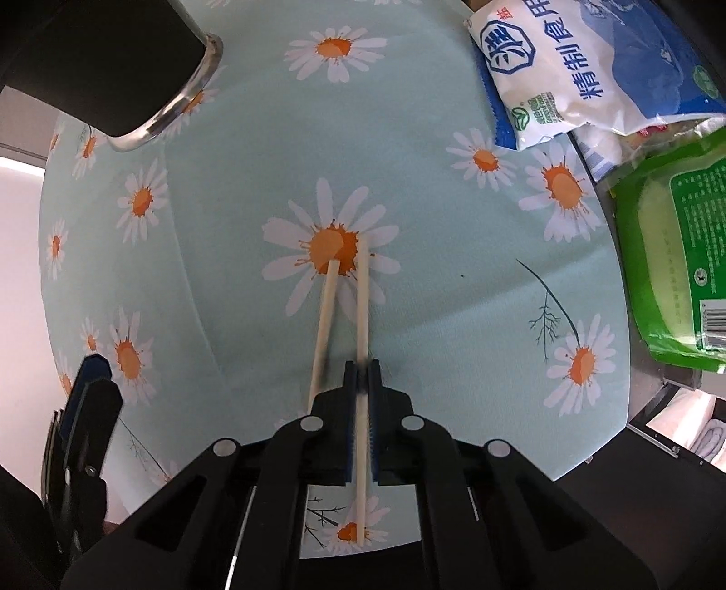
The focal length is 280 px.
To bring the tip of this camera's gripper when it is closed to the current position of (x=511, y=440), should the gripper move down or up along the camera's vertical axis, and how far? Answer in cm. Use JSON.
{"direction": "down", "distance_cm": 4.4}

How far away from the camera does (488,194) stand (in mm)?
122

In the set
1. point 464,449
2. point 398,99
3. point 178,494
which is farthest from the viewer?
point 398,99

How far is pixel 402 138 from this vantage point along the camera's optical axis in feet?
0.40

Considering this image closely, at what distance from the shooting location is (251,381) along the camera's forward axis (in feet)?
0.43

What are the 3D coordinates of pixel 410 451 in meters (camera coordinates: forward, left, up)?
(0.071, -0.015, -0.044)

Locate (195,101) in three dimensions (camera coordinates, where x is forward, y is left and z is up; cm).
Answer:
(12.5, 10.9, 13.2)

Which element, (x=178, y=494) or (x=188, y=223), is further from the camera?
(x=188, y=223)

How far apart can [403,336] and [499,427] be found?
0.08 meters

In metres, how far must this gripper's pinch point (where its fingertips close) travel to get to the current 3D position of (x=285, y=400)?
0.04

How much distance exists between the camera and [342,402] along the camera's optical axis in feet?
0.30

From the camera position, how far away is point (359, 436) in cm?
13.9

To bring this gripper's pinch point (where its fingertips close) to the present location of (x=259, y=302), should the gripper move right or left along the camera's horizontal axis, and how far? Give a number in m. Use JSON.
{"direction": "left", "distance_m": 0.050}

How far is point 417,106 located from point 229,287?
0.14 m

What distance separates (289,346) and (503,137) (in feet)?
0.52

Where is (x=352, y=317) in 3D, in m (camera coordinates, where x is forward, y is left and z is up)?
(0.128, 0.003, -0.008)

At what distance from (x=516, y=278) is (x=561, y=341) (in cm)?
4.7

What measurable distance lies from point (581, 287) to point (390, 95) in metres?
0.15

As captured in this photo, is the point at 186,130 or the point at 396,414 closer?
the point at 396,414

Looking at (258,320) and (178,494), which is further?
(258,320)

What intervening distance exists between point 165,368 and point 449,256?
17.1 centimetres

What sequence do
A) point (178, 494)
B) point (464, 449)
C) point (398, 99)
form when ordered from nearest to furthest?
1. point (178, 494)
2. point (464, 449)
3. point (398, 99)

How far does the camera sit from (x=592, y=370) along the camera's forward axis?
12.4 centimetres

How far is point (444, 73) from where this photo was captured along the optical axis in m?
0.12

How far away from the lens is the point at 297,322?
0.13 meters

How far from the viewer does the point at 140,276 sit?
0.13m

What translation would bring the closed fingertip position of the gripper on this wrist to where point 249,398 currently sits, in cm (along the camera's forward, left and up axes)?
(0.4, 5.9, -1.5)
